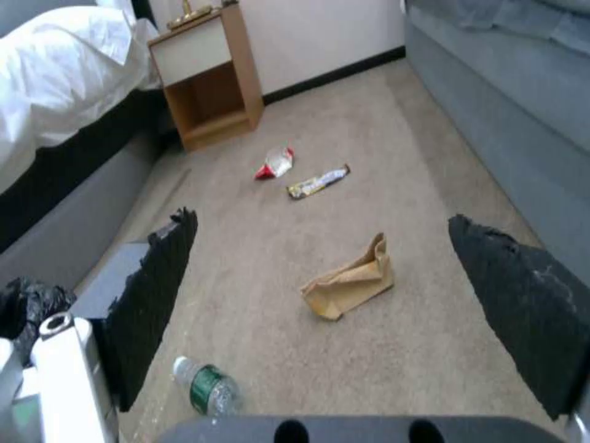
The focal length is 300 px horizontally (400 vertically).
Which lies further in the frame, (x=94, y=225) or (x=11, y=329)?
(x=94, y=225)

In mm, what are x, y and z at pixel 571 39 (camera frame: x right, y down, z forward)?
(354, -176, 382)

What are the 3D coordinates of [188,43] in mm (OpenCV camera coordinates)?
(-499, -627, 1389)

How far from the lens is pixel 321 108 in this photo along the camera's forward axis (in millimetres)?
1449

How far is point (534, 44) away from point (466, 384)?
0.396 meters

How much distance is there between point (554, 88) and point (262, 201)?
0.744 meters

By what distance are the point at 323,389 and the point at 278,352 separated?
11.0 centimetres

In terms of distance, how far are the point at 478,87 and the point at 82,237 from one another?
1.219 m

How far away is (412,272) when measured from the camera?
59.5cm

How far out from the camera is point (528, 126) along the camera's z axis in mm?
510

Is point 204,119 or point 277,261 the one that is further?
point 204,119

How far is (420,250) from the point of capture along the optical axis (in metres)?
0.627

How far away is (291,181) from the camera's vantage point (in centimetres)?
102.0

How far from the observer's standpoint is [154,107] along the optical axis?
61.16 inches

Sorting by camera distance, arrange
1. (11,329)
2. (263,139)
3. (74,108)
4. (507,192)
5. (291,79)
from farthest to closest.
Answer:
(291,79), (263,139), (74,108), (507,192), (11,329)

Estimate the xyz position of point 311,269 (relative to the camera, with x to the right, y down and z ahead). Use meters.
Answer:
(0.036, 0.082, 0.691)

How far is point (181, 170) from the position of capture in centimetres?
146.2

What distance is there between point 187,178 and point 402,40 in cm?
123.9

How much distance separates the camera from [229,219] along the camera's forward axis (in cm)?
96.9

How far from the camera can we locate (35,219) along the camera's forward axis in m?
0.889

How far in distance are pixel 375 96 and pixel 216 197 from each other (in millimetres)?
778

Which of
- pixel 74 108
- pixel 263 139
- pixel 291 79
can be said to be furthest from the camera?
pixel 291 79

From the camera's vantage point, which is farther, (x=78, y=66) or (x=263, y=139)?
(x=263, y=139)
